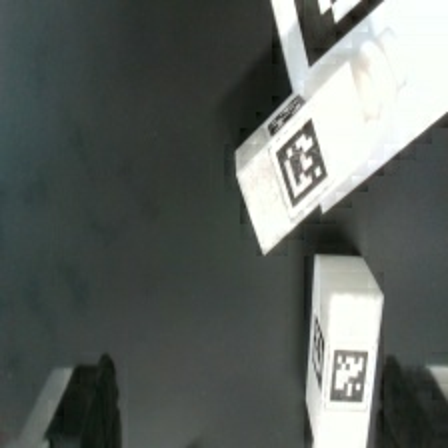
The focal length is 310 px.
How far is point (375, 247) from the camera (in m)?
0.203
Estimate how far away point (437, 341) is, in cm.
21.6
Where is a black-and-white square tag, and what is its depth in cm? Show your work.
Position in the image: (301, 165)
Edge pixels: (278, 171), (322, 158)
Span in the image = sqrt((322 - 278)**2 + (171 - 158)**2) = 46 px
Physical span ~ 2.3 cm
Depth = focal length * physical span / span in the image = 310 * 2.3 / 46 = 15.5 cm
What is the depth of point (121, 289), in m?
0.210
